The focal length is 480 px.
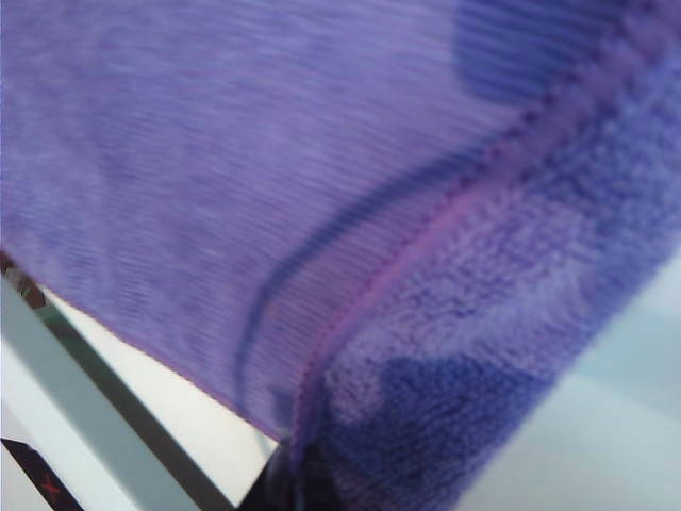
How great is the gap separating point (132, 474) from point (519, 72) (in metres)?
0.227

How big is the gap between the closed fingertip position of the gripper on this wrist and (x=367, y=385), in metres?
0.018

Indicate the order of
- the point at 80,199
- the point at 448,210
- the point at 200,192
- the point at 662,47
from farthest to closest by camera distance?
1. the point at 80,199
2. the point at 200,192
3. the point at 448,210
4. the point at 662,47

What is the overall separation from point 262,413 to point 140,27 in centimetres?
9.8

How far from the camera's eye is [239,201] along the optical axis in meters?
0.108

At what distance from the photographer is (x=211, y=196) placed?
11.2 centimetres

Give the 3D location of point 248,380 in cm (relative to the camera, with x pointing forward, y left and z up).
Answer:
(12.7, 2.6, -3.3)

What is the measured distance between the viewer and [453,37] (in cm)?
7.8

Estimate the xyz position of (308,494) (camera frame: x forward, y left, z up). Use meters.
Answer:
(0.078, 0.006, -0.038)

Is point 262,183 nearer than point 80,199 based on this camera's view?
Yes

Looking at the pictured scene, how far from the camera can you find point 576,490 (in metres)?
0.093

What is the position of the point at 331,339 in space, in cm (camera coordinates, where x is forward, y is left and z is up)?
(10.6, 0.3, -1.9)

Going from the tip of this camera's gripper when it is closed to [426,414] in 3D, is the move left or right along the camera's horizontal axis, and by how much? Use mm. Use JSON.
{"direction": "right", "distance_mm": 25}

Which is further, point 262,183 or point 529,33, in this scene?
point 262,183

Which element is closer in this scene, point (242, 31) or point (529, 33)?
point (529, 33)

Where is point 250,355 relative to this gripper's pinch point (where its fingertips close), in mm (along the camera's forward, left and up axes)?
(27, 15, 11)

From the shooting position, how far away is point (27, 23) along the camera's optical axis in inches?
5.13

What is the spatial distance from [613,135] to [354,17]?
0.153 ft

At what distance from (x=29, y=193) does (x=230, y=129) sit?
0.086 metres

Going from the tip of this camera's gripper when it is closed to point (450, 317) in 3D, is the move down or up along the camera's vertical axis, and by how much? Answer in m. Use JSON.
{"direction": "up", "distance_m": 0.025}

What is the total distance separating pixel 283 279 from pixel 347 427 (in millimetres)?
37

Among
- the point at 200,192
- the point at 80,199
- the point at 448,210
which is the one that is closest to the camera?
the point at 448,210

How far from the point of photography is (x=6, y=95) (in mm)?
142

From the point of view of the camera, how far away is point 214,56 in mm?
102

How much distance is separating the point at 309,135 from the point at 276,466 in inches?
2.42

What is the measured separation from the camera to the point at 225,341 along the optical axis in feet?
0.414

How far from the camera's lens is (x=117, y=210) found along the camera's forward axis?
132 millimetres
